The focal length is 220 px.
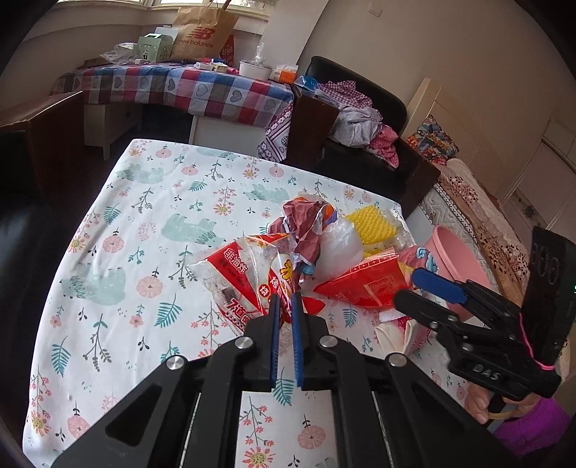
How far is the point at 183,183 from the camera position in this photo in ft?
0.837

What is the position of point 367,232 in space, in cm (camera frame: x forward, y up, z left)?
(26.6, 1.5, -10.2)

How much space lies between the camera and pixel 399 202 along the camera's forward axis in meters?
1.183

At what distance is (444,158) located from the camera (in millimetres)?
1284

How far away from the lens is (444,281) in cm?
16.3

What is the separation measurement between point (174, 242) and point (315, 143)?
2.851 feet

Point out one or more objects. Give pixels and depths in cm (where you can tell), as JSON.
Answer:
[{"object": "red-and-clear snack wrapper", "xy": [248, 273]}, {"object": "desk", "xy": [151, 201], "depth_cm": 21.7}, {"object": "red bag", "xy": [364, 284], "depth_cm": 19.8}]

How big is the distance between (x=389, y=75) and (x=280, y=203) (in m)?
1.693

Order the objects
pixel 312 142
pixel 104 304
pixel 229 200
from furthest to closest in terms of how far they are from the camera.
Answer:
pixel 312 142
pixel 229 200
pixel 104 304

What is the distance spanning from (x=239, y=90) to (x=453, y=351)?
0.993 m

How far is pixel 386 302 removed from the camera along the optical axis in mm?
208

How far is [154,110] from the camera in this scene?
1.107 metres

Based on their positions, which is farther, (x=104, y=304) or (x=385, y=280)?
(x=385, y=280)

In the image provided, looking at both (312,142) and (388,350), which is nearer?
(388,350)

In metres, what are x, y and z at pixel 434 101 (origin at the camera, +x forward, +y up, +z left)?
(1.177, 1.125, -1.165)

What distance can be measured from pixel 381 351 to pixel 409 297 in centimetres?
9.4

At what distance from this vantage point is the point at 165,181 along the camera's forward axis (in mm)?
245

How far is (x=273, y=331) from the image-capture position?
89mm
